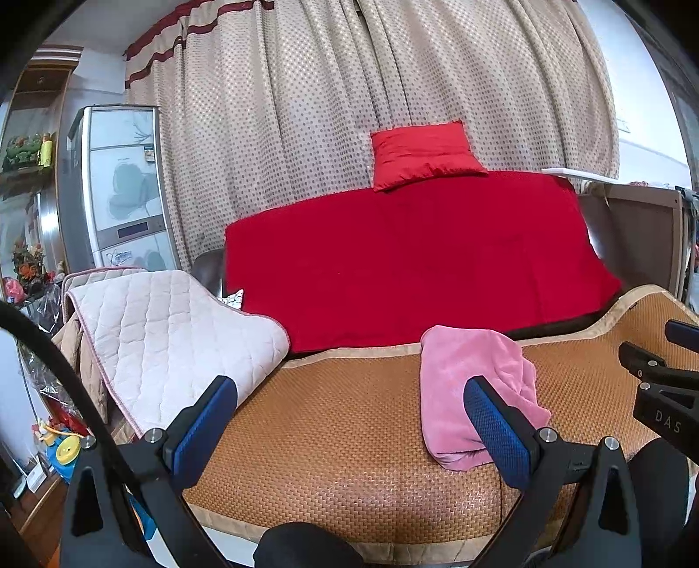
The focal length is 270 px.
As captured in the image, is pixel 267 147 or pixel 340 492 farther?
pixel 267 147

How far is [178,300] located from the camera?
78.8 centimetres

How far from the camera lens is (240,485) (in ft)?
1.174

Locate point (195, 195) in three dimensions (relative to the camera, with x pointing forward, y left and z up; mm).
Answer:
(1126, 773, 529)

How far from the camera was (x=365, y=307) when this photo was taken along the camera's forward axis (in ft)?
2.571

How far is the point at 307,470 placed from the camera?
0.379 metres

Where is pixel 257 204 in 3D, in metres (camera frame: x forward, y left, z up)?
(1.127, 0.419, 0.438)

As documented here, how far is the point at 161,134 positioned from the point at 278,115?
2.349 feet

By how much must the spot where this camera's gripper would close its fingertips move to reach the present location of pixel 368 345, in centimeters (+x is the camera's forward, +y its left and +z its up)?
(61.3, -5.7, -9.3)

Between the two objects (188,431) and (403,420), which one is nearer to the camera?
(188,431)

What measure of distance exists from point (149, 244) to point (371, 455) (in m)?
1.313

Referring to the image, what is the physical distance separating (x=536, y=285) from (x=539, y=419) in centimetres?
49.8

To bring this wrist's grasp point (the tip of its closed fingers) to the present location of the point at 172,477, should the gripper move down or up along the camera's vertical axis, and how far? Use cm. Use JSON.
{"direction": "down", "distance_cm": 2.0}

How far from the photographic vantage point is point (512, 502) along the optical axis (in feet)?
0.790

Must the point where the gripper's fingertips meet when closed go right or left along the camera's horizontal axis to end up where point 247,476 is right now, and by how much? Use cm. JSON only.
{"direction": "left", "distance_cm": 17.9}

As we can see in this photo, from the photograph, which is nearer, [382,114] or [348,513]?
[348,513]

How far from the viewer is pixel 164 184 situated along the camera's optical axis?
1075 mm

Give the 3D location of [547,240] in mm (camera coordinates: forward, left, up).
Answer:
(657, -627, 185)

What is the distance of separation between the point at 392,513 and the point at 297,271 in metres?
0.750

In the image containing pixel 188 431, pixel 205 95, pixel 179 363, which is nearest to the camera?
pixel 188 431

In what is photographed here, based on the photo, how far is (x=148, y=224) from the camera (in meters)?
1.014

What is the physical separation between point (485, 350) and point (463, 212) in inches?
19.23

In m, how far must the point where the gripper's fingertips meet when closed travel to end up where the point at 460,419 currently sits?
0.291

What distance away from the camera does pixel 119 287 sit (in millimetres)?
607

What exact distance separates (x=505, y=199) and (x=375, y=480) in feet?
2.782

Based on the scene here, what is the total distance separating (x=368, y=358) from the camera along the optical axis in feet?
2.246

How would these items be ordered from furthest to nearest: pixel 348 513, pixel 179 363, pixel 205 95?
pixel 205 95 > pixel 179 363 > pixel 348 513
